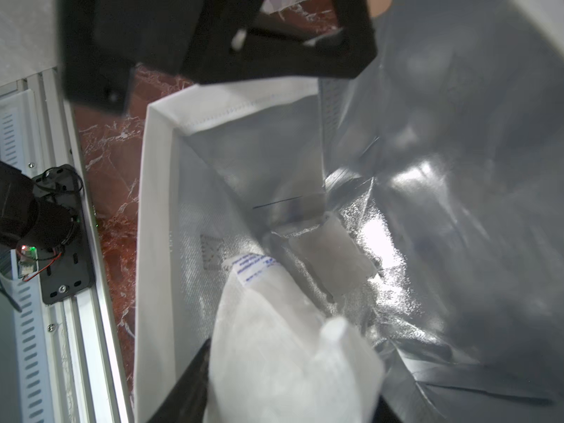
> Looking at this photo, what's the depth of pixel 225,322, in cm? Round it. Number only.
7
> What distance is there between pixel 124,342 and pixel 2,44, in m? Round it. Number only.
0.51
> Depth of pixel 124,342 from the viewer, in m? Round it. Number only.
0.32
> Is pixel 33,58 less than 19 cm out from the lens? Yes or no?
no
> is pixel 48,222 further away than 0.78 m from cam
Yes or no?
no
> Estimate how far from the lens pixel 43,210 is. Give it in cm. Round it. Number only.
31
